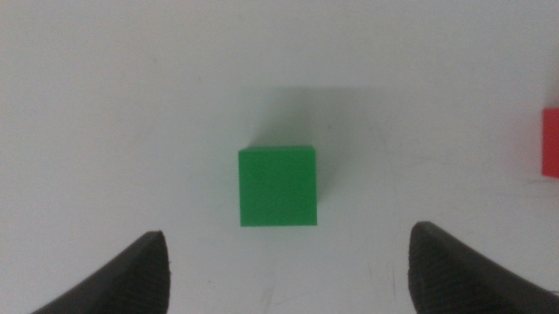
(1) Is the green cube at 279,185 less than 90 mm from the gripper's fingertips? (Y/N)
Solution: N
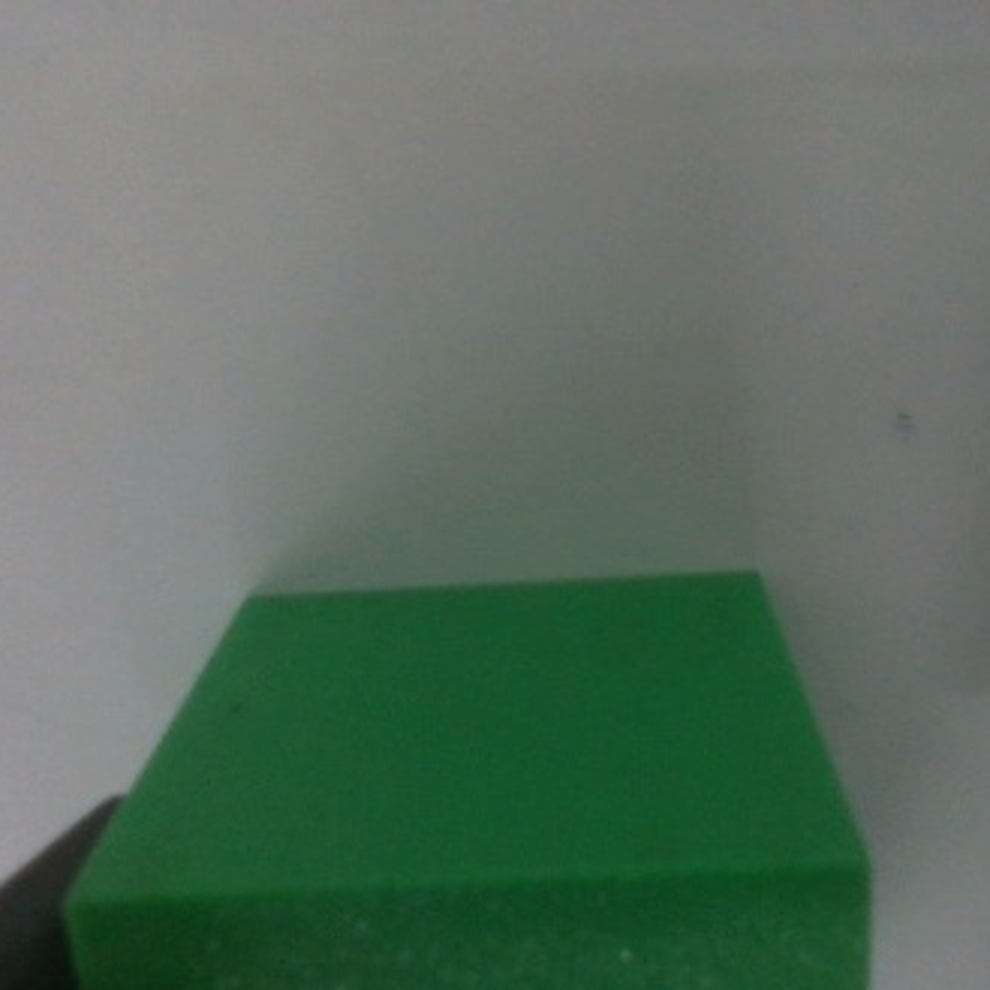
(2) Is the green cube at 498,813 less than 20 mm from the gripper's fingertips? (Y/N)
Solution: N
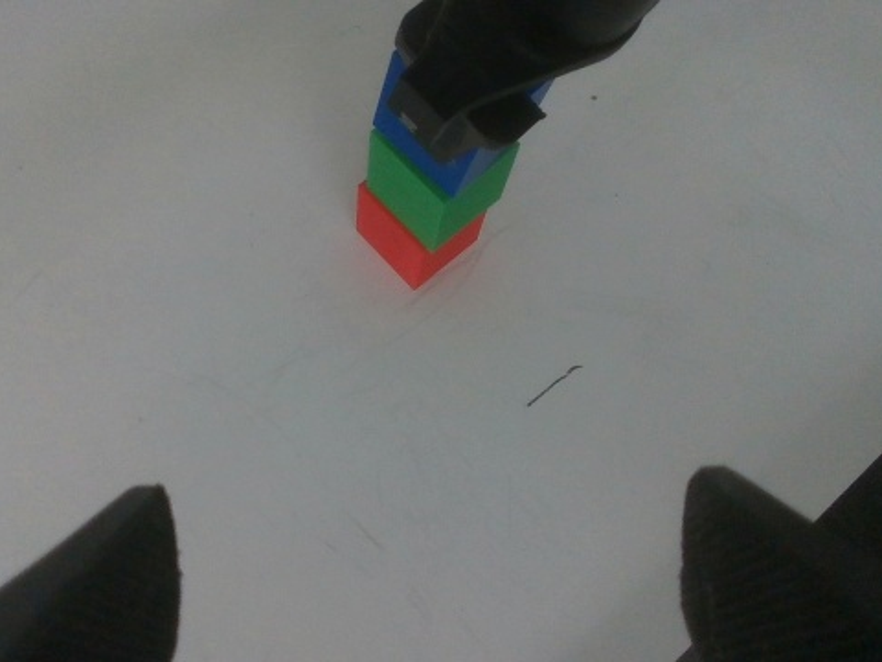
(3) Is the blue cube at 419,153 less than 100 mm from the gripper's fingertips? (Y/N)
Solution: N
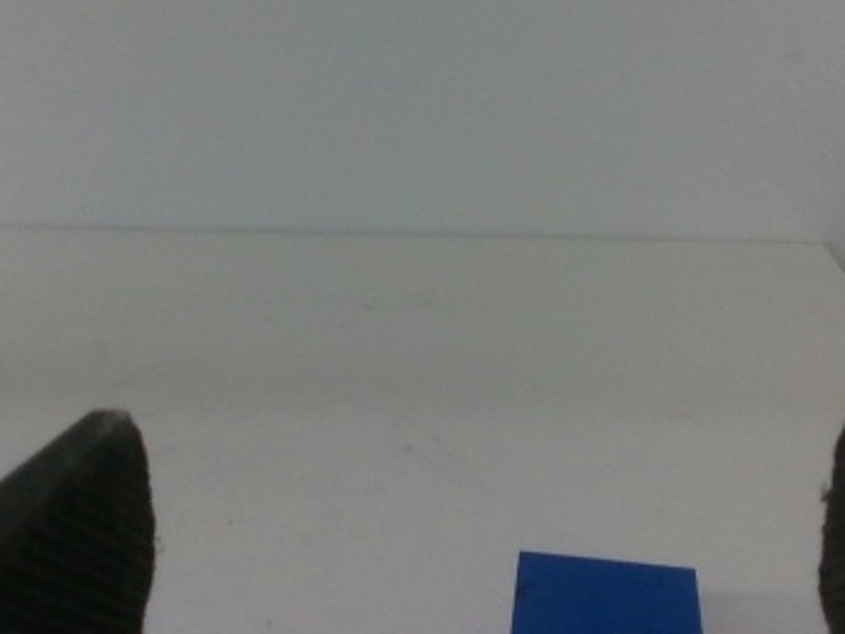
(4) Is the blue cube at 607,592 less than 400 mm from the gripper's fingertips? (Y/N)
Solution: Y
